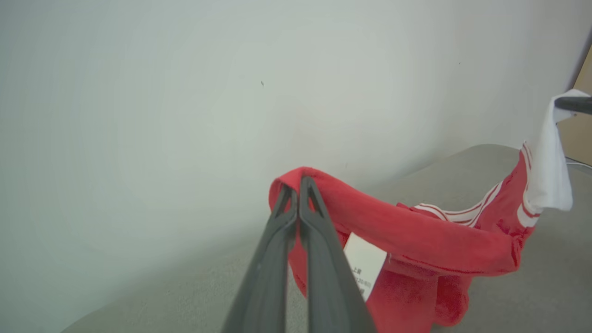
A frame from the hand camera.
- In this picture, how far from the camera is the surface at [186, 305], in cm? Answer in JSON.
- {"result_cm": 32.6}
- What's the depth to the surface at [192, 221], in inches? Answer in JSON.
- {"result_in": 18.2}
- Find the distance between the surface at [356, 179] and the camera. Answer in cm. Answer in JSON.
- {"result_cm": 59.1}
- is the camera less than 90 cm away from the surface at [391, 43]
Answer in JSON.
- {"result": true}
